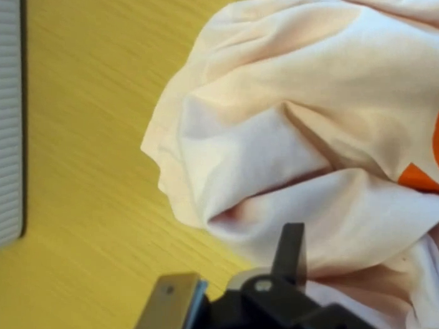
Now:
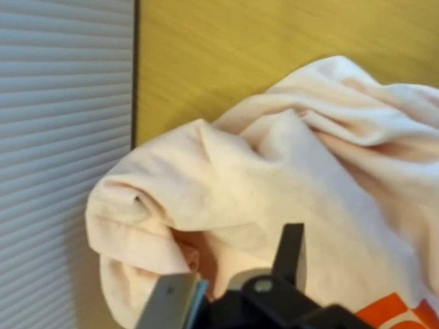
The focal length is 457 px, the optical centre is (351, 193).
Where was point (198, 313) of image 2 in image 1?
on the gripper
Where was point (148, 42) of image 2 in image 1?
out of view
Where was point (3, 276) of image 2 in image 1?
out of view
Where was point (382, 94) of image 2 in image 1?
out of view
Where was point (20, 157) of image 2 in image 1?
out of view
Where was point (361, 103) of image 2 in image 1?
out of view
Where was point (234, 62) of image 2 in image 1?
out of view
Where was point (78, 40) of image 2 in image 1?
out of view
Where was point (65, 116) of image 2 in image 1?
out of view
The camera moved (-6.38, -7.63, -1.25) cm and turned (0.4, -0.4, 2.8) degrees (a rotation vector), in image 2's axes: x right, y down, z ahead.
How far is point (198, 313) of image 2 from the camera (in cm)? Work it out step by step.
Same point in image 1: it moves with the camera, so can't triangulate
Depth by eye ≈ 10.4 cm
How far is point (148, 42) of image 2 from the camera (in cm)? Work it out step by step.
Same point in image 1: out of view, so can't triangulate
Depth by eye ≈ 26.2 cm
